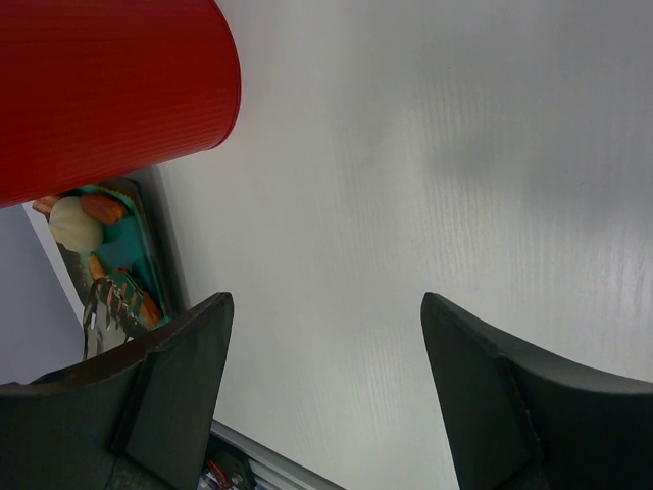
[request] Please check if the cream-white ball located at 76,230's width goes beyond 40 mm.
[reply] yes
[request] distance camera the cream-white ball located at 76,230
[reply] around 38.9 cm
